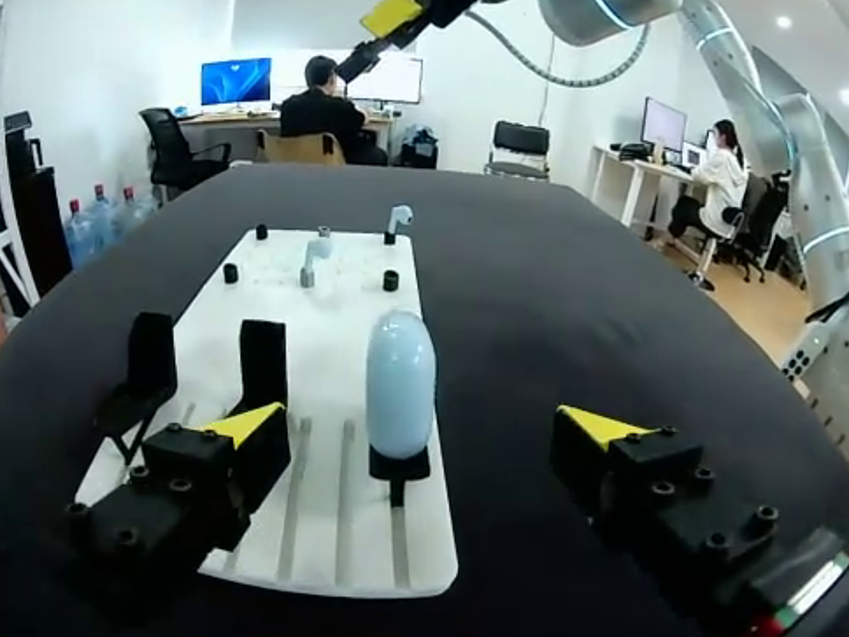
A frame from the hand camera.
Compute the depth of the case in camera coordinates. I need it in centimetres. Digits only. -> 11.0
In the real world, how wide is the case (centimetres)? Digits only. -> 2.2
